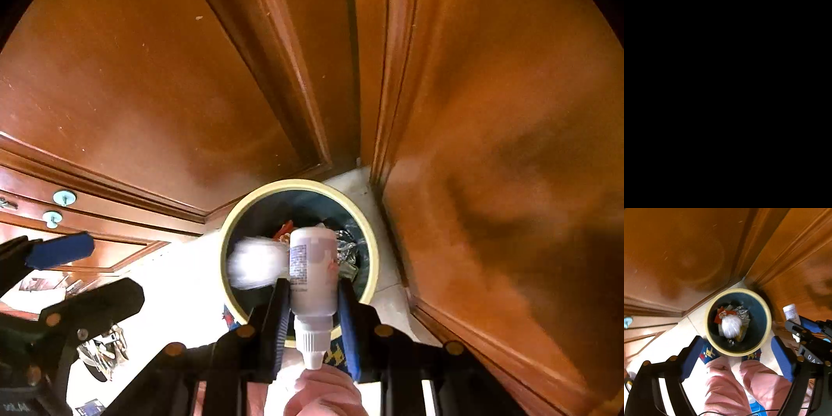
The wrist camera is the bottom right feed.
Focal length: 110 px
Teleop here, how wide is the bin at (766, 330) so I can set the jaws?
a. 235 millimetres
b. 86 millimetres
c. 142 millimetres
a

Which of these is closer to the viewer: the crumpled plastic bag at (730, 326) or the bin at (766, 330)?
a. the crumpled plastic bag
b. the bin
b

